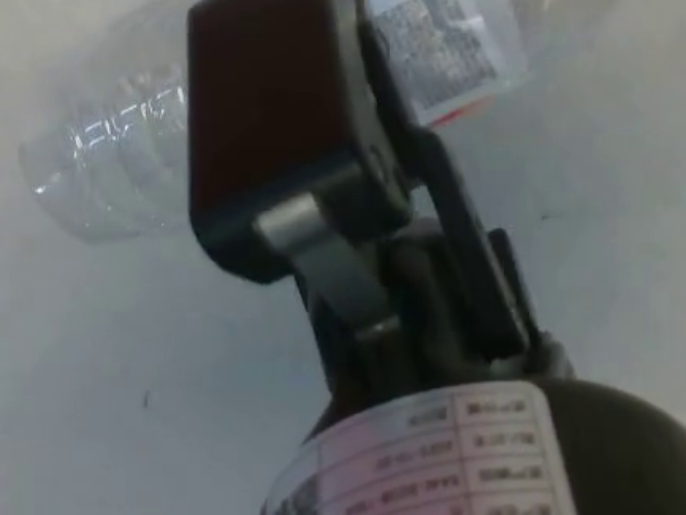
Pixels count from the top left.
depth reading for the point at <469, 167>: 0.37 m
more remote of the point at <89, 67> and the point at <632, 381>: The point at <632, 381>
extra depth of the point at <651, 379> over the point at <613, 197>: 0.08 m
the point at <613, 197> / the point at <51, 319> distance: 0.25 m
